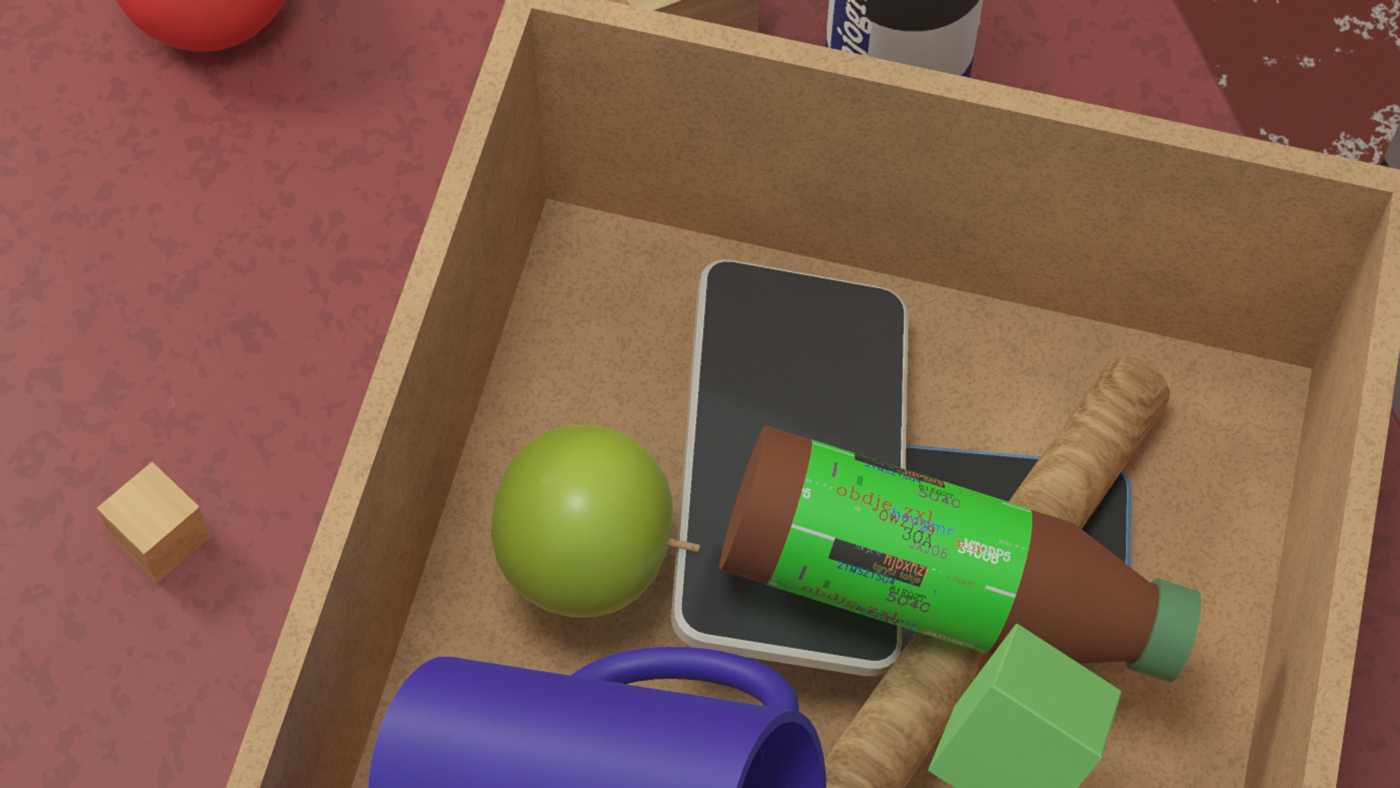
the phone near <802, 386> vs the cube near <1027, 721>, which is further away phone
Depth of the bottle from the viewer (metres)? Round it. 0.78
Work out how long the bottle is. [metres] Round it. 0.15
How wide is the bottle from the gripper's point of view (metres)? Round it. 0.05
